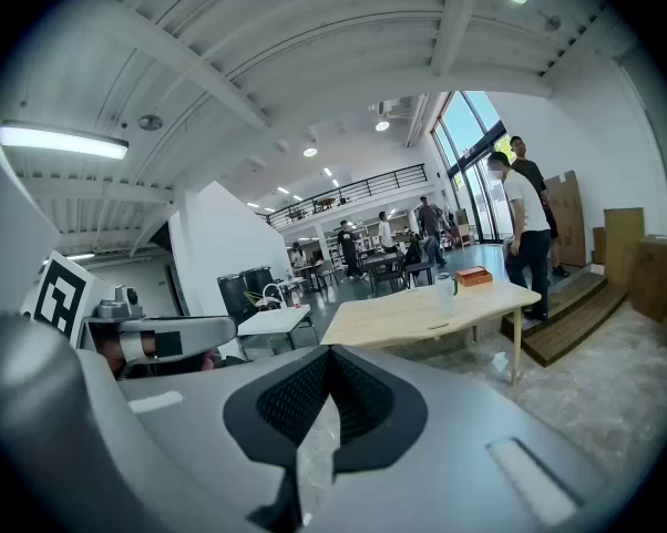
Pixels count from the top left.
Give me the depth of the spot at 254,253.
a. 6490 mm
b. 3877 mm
b.
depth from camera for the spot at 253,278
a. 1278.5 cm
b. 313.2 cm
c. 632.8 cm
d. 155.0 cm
b.
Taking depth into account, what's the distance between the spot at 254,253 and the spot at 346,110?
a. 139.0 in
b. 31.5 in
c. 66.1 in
a.
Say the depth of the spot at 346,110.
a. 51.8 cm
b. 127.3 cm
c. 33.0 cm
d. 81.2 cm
b.
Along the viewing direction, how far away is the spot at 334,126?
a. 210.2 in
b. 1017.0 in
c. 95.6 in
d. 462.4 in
a.
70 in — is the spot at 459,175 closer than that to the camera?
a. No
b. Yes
a.
